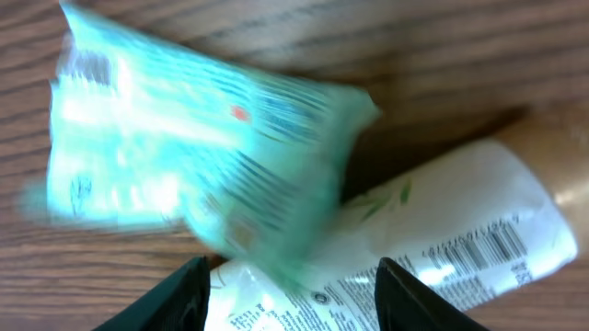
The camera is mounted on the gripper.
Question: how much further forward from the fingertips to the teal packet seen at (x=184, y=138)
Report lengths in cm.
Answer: 4.5

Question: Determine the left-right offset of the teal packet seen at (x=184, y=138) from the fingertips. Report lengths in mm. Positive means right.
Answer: -45

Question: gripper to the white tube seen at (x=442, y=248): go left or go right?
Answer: right

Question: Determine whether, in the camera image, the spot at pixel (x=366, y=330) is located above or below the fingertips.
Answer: below

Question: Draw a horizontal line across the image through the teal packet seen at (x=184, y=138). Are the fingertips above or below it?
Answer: below

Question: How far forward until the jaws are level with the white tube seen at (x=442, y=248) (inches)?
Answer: 0.3

